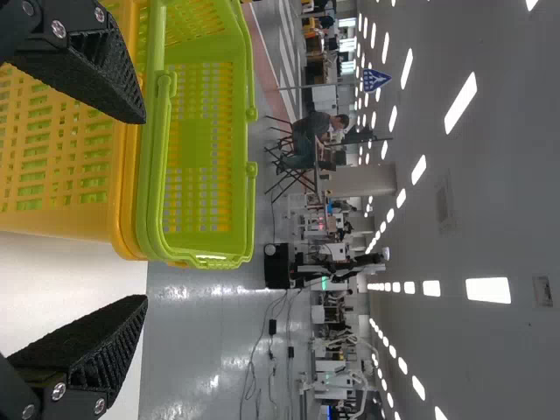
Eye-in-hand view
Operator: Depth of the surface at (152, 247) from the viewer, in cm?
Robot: 25
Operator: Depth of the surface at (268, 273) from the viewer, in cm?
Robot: 444
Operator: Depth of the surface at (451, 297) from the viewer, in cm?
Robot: 525
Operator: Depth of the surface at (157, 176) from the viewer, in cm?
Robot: 25
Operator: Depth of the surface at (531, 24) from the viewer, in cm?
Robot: 295
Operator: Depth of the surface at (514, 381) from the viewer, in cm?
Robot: 351
